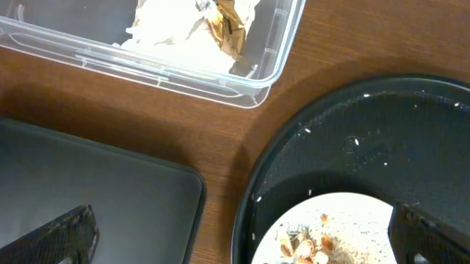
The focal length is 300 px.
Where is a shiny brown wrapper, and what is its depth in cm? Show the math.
Location: (215, 1)
Edge pixels: (204, 13), (233, 0)
Span in pixels = sqrt((233 - 204)^2 + (13 - 0)^2) = 32 px
True span: about 3.2 cm
Distance from the camera = focal length * true span / span in pixels = 300 * 3.2 / 32 = 30.0 cm
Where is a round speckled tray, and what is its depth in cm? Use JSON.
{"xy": [413, 140], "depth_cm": 32.0}
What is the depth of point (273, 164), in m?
0.313
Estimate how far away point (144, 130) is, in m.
0.319
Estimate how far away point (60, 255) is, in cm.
7.7
